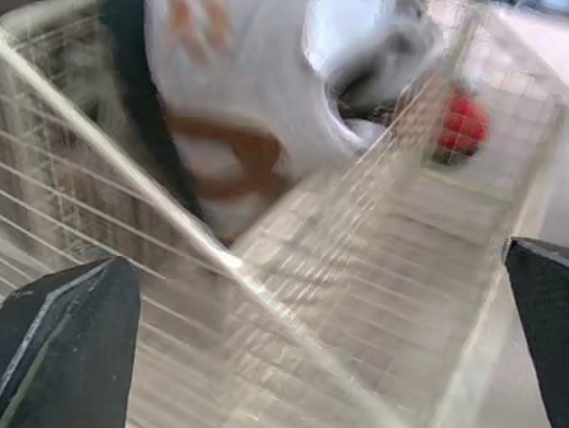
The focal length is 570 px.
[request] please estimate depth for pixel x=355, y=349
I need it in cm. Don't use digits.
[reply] twenty-nine centimetres
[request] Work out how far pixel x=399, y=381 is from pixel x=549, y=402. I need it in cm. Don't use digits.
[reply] twenty centimetres
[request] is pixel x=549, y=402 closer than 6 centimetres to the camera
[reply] no
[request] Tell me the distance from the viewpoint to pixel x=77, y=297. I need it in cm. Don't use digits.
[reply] seven centimetres
